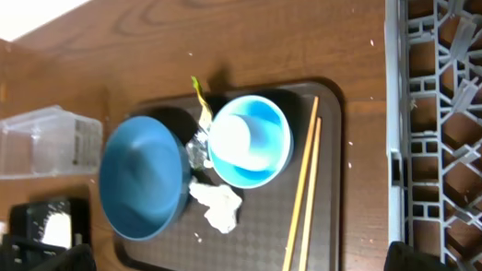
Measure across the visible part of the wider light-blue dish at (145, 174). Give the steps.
Real size ≈ 20.2 cm
Opposite edges: (134, 240), (153, 119)
Size in the image = √((153 − 134)² + (240 − 119)²) = 122 px
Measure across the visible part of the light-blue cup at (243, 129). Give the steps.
Real size ≈ 12.1 cm
Opposite edges: (229, 102), (269, 181)
Size in the image = √((269 − 229)² + (181 − 102)²) = 89 px
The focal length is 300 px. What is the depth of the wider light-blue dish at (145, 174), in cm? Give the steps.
Depth = focal length × real size ÷ size in the image = 300 × 20.2 ÷ 122 = 49.7 cm
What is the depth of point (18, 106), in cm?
84.5
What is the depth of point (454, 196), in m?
0.303
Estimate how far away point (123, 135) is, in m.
0.542
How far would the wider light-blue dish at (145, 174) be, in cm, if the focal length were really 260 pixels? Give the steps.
Depth = focal length × real size ÷ size in the image = 260 × 20.2 ÷ 122 = 43.0 cm
